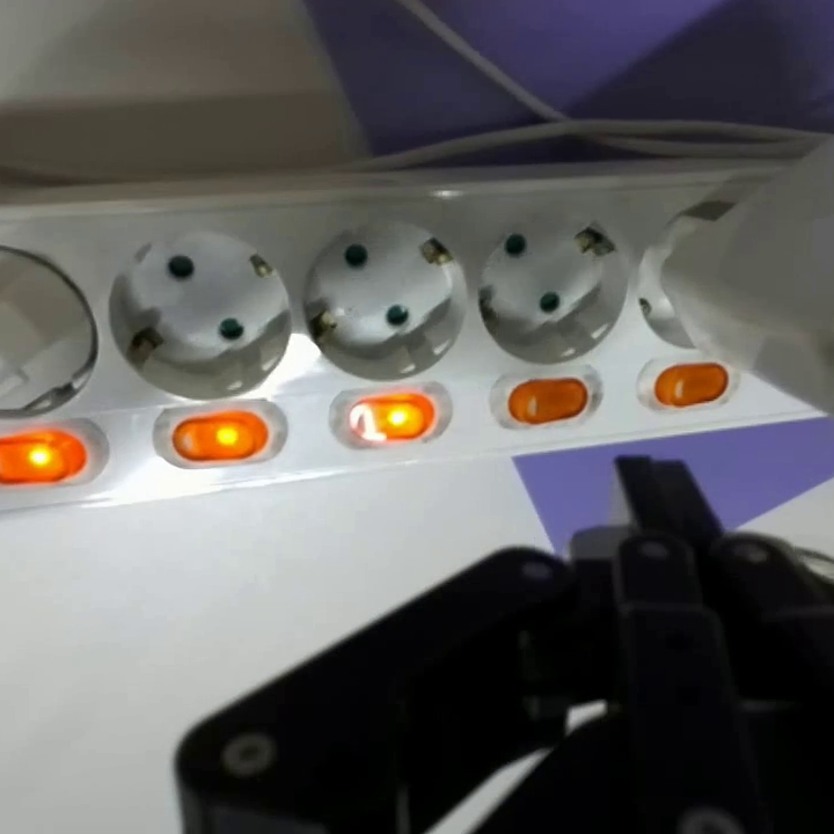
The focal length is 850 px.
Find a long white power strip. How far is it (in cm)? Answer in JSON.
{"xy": [418, 314], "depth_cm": 22.3}
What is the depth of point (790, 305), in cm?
16.5
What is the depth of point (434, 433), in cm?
22.3
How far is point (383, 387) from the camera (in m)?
0.214
